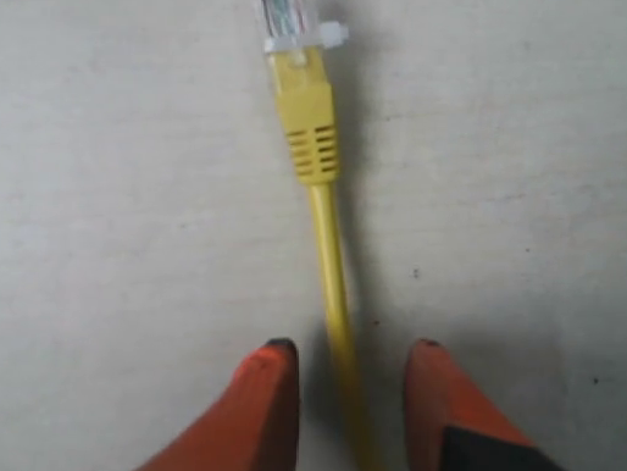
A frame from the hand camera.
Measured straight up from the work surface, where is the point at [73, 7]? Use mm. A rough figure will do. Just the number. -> 0
